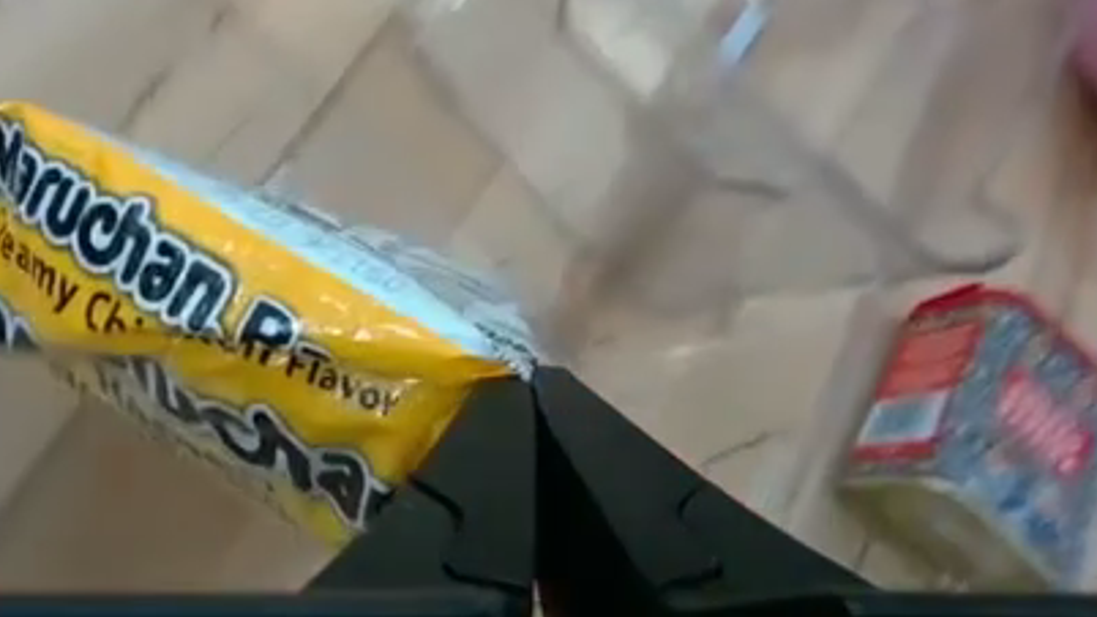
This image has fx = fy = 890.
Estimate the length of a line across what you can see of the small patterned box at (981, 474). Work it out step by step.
True size ≈ 8.8 cm
Edges: (940, 568), (1049, 321)
Apparent size = √((1049 - 940)² + (568 - 321)²) = 270 px
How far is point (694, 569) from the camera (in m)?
0.060
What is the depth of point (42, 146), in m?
0.119
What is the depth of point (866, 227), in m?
0.332
